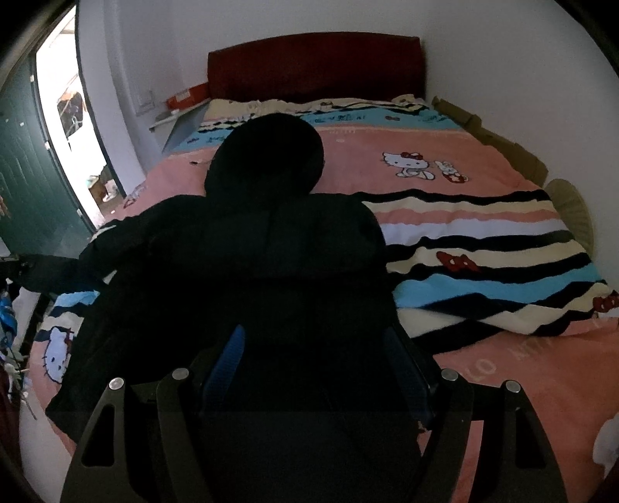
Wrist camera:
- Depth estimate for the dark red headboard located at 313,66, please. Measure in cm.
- 113.4 centimeters
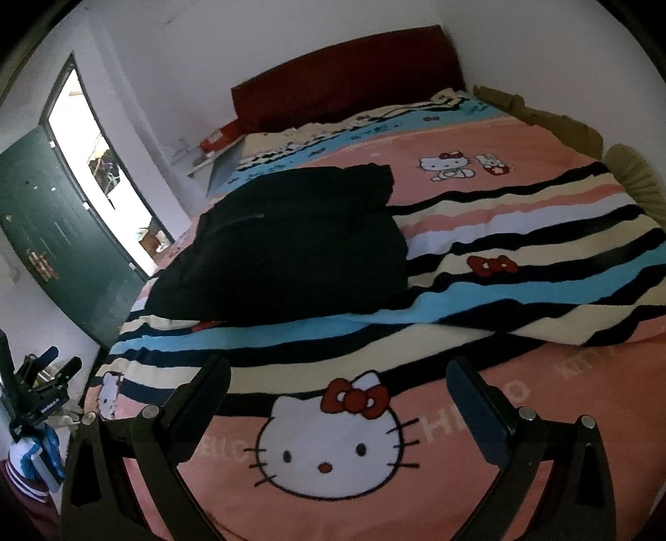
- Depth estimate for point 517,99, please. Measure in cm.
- 65.1 centimeters
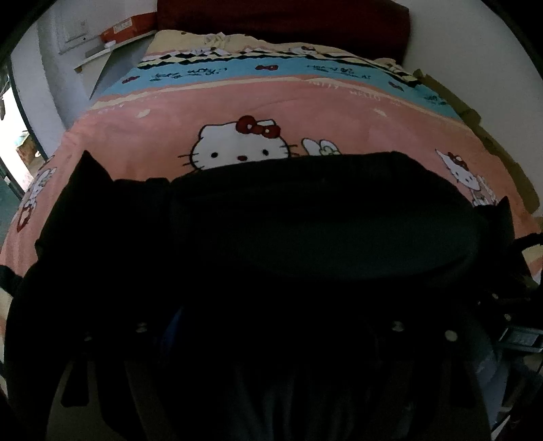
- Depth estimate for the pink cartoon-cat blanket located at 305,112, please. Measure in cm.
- 35.4 centimeters
